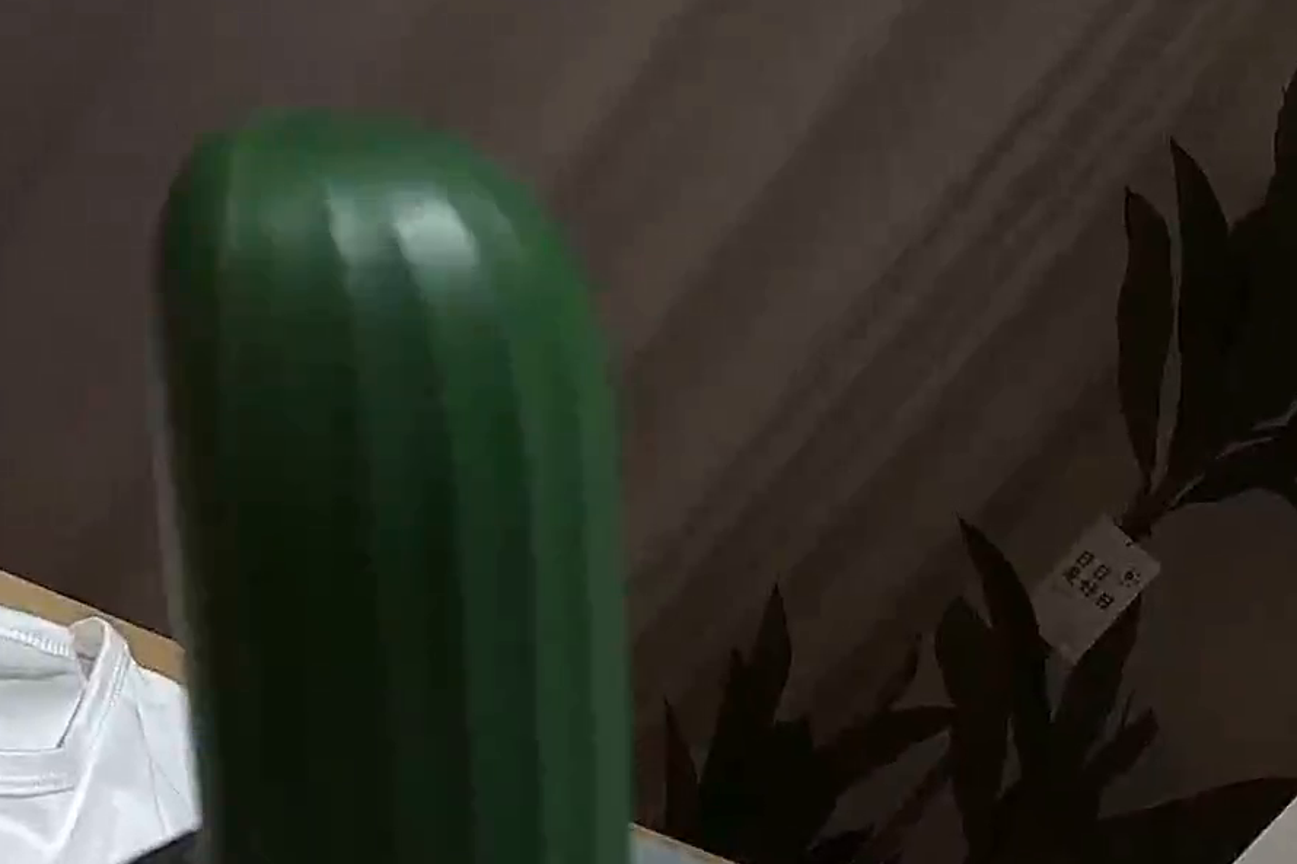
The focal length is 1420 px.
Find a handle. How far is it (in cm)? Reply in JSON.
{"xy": [402, 603], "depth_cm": 8.4}
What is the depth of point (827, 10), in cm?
123.8
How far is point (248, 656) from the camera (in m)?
0.09
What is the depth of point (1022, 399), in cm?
160.3
